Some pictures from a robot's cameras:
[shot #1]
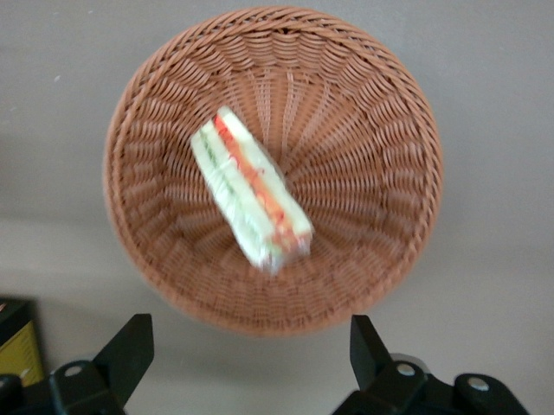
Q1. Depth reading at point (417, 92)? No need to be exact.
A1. 27 cm

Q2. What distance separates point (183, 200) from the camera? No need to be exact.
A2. 34 cm

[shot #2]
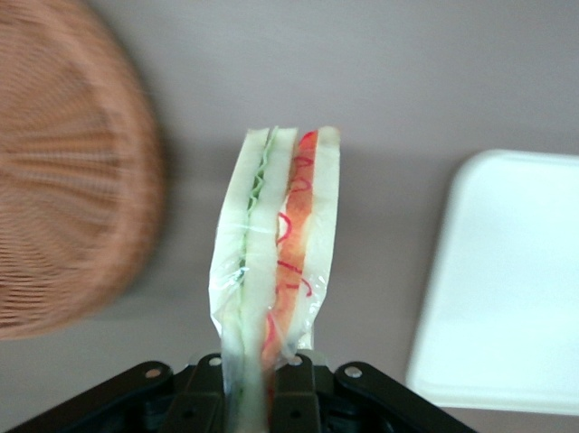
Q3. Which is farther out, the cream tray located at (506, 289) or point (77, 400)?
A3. the cream tray located at (506, 289)

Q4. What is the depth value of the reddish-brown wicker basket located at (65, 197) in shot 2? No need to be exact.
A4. 29 cm

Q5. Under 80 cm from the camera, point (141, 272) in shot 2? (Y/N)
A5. Y

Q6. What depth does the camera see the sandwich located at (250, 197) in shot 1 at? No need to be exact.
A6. 25 cm

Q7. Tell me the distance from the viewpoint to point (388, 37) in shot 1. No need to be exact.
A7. 30 cm

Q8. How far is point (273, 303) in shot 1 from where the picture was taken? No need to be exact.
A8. 35 cm

